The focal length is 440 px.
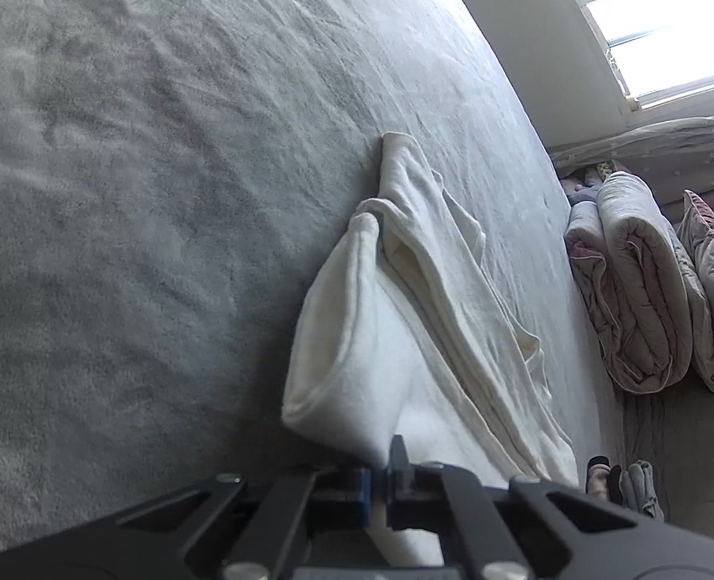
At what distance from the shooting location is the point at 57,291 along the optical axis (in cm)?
11.6

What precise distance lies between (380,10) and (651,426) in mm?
1180

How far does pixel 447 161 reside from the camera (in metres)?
0.451

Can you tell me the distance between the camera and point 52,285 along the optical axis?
0.115 m

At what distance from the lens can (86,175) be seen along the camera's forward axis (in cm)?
13.4

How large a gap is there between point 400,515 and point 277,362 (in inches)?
3.85

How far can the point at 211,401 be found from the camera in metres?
0.152

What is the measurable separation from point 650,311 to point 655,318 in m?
0.024

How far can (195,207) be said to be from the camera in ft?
0.573

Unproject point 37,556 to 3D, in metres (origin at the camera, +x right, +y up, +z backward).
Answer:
(-0.058, -0.045, -0.052)

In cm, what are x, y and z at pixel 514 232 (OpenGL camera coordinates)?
(22.2, 8.5, -60.1)

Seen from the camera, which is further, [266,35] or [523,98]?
[523,98]

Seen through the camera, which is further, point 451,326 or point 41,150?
point 451,326

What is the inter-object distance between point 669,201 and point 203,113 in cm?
266.5

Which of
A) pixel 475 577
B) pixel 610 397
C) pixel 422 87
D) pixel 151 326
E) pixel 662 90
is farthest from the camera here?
pixel 662 90

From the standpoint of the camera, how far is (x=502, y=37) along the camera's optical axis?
2.057 metres

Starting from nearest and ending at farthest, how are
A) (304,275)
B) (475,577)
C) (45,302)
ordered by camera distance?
(475,577) → (45,302) → (304,275)

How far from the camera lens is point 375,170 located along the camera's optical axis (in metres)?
0.312

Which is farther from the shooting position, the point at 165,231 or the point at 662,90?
the point at 662,90

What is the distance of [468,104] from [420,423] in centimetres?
58.1

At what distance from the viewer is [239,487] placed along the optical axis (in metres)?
0.092

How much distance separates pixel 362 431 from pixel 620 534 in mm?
89

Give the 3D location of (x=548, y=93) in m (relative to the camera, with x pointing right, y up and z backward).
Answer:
(1.033, 1.117, -2.120)
